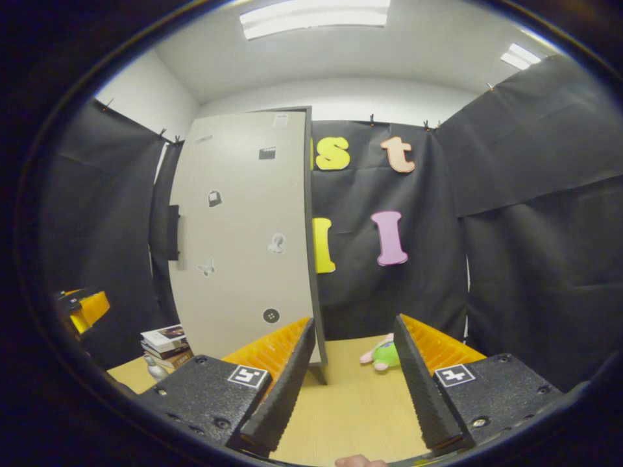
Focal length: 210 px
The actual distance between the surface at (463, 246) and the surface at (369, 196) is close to 23.8 inches.
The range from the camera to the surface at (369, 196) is 41.1 inches.
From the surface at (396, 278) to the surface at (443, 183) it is 25.9 inches.
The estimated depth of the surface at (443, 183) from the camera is 37.7 inches.
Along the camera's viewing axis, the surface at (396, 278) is 38.1 inches out.
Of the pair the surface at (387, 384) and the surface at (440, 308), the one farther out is the surface at (440, 308).
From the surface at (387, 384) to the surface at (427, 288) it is 24.9 inches.
